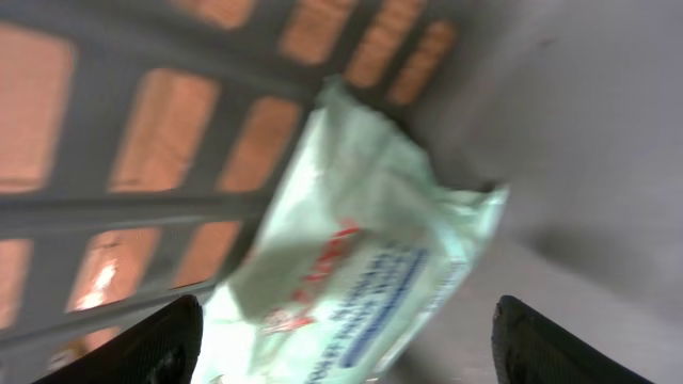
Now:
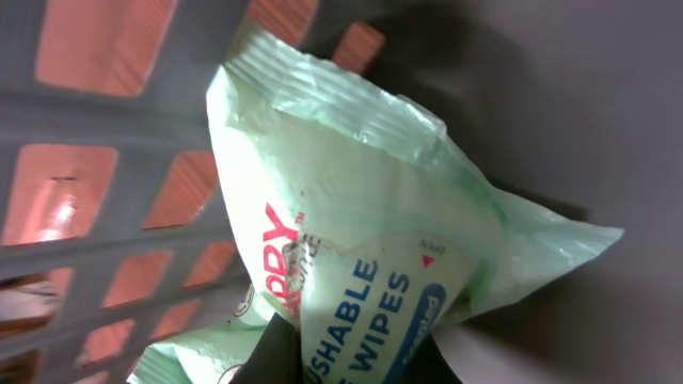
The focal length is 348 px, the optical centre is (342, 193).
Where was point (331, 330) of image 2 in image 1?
moved
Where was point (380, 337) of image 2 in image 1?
moved
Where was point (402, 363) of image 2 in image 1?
on the gripper
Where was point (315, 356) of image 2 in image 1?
on the gripper
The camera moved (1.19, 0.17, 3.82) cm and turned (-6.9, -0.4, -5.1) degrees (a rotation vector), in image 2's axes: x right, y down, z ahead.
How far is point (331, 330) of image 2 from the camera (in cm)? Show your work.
Match in image 1: it moved, so can't triangulate
Estimated depth ≈ 6.5 cm
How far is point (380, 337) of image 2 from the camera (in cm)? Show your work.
Match in image 1: it moved, so can't triangulate
Estimated depth ≈ 6.5 cm
